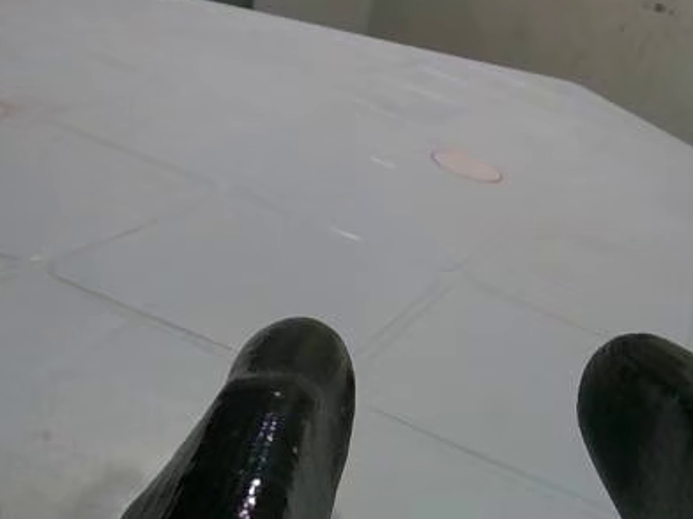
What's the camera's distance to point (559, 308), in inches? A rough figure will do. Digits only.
13
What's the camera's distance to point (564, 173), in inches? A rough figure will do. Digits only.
21
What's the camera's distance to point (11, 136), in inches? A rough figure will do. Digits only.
13
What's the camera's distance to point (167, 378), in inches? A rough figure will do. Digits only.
8
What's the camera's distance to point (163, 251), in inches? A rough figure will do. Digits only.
11
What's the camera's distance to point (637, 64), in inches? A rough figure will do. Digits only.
38
